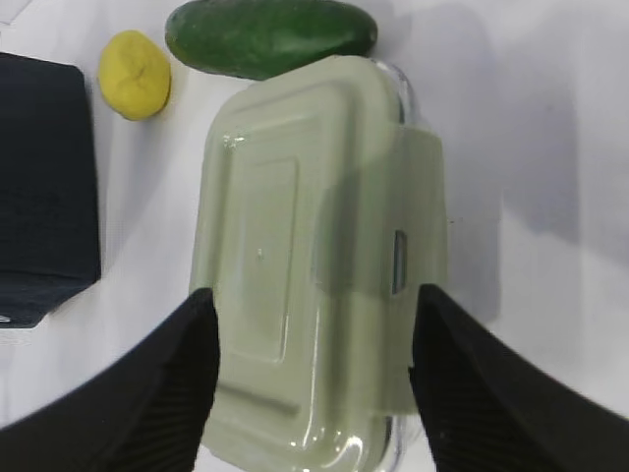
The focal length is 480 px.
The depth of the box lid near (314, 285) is 15.0 centimetres.
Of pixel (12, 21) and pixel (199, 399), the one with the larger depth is pixel (12, 21).
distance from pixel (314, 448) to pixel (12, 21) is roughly 88.0 centimetres
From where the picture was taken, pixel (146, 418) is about 7.3 centimetres away.
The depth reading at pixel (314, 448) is 14.1 centimetres.
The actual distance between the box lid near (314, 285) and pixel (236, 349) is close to 4.5 centimetres.
